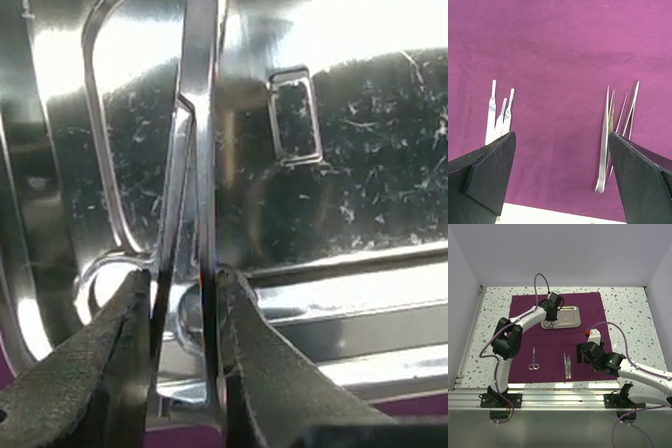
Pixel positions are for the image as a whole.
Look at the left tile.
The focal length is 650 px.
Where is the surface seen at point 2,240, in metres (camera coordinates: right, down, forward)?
(-0.065, 0.005, 0.191)

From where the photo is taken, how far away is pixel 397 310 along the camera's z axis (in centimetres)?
18.9

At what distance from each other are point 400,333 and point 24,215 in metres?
0.115

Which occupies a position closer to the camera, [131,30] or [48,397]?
[48,397]

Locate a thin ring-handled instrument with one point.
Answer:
(210, 18)

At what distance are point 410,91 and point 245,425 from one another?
0.129 m

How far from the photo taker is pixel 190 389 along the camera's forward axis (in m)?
0.193

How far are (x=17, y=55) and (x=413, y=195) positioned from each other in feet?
0.389

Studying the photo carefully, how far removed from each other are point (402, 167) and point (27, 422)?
0.136 meters

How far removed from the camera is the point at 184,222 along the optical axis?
164mm

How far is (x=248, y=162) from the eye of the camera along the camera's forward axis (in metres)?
0.182

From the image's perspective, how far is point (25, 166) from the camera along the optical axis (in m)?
0.186

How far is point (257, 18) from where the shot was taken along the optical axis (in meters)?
0.172

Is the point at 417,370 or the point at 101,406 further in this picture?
the point at 417,370

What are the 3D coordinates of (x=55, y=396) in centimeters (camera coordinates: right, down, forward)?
(-2.1, 2.1, 8.1)

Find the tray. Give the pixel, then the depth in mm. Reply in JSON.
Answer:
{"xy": [429, 150], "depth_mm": 178}

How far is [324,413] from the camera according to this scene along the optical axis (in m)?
0.073

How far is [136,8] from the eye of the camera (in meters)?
0.173

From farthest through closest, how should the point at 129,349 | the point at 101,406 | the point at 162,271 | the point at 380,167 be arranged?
the point at 380,167, the point at 162,271, the point at 129,349, the point at 101,406
